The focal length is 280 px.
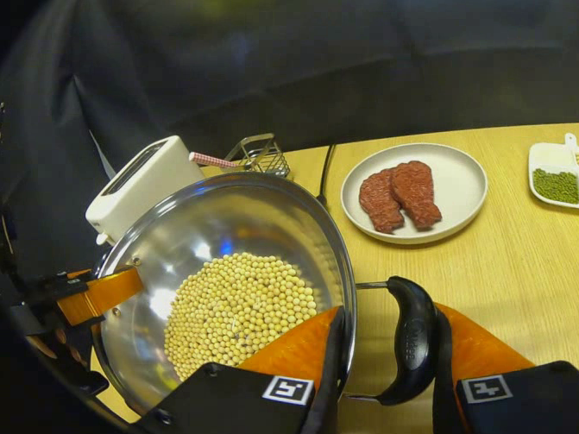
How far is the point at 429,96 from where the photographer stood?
422 millimetres

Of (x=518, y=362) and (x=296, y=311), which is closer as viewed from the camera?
(x=518, y=362)

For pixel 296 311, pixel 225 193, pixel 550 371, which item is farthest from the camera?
pixel 225 193

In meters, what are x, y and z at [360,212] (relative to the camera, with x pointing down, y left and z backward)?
(-0.006, -0.094, -0.362)

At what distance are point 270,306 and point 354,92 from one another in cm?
45.3

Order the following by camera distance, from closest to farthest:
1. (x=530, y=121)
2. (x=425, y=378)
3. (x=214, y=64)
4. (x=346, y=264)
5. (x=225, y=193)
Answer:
(x=425, y=378) < (x=346, y=264) < (x=225, y=193) < (x=530, y=121) < (x=214, y=64)

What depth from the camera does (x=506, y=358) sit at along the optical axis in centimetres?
6.3

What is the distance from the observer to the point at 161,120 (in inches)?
26.06

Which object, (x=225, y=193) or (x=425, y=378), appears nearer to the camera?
(x=425, y=378)

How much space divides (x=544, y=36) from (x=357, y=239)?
527 millimetres

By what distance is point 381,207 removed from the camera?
341 millimetres

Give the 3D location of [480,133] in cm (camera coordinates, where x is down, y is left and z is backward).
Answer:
(-17.8, -34.6, -40.4)

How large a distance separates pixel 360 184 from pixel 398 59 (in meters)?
0.27

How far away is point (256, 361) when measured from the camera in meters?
0.09

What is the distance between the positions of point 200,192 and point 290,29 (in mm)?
393

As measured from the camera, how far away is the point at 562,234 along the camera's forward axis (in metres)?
0.21

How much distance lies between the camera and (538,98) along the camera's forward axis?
1.056ft

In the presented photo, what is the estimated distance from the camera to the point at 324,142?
583 mm

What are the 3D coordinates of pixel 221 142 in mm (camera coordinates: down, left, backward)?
(-203, 184, -677)

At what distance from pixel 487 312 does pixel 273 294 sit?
0.660 feet

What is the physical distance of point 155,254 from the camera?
0.26m

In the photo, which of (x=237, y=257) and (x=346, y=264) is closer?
(x=346, y=264)

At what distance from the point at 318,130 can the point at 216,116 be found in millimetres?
261
